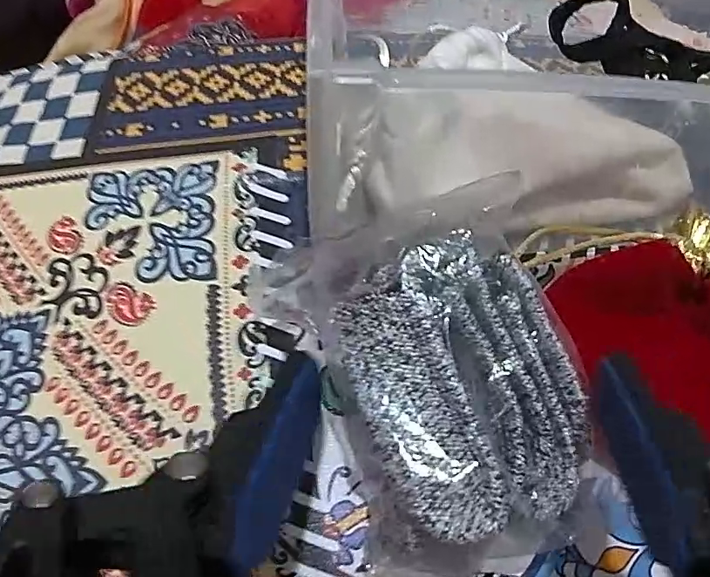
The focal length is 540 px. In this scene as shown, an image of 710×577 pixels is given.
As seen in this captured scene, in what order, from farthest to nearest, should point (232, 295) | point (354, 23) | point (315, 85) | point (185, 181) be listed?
point (354, 23) > point (185, 181) > point (232, 295) > point (315, 85)

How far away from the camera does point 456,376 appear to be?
0.109 meters

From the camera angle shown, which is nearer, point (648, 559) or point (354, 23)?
point (648, 559)

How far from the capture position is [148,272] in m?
0.163

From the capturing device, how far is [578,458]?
0.357ft

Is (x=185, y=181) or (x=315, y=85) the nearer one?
(x=315, y=85)

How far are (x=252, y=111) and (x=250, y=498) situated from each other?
16.5 cm

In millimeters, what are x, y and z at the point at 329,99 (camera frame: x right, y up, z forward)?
(-6, 37, 103)

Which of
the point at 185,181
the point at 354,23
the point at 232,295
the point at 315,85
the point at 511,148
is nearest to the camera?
the point at 315,85

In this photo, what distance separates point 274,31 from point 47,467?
1.097 ft

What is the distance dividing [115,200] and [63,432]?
0.084 metres

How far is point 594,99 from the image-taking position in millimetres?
108

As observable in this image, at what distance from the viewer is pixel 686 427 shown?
3.15 inches

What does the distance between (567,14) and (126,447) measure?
0.773ft

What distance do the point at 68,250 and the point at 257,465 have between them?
0.123 m

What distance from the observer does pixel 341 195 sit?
0.130 metres

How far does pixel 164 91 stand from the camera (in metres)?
0.212

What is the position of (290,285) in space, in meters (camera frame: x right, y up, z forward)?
(-0.019, 0.001, 0.157)

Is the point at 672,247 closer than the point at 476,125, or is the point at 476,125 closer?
the point at 476,125

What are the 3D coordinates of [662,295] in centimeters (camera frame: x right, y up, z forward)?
(9.1, -0.4, 14.1)

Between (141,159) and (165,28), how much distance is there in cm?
21.4

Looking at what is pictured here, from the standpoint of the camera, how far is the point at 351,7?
235 mm

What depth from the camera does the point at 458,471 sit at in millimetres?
102
